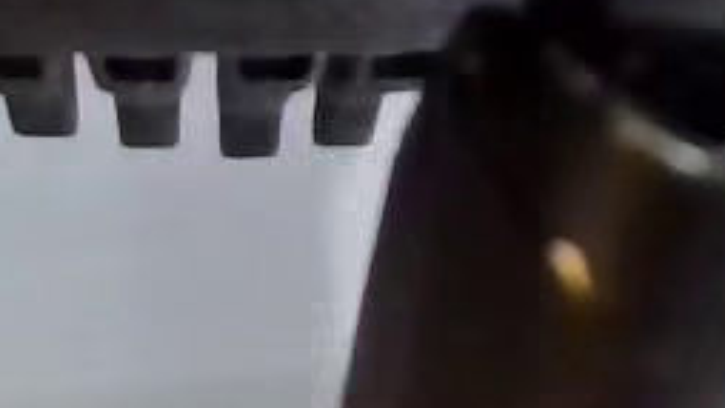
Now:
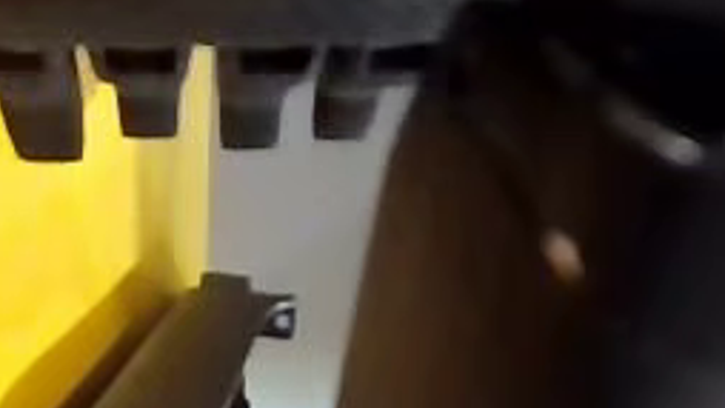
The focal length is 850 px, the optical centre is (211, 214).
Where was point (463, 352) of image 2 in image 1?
on the gripper
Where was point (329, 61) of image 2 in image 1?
on the gripper
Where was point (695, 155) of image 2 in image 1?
on the gripper
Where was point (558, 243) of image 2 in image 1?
on the gripper
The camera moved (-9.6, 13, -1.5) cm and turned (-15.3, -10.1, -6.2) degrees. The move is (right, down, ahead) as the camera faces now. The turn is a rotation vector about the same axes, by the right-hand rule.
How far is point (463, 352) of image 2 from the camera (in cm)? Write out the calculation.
Match in image 1: it moves with the camera, so can't triangulate
Depth ≈ 5.3 cm
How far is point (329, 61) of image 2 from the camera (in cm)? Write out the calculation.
Match in image 1: it moves with the camera, so can't triangulate
Depth ≈ 10.0 cm
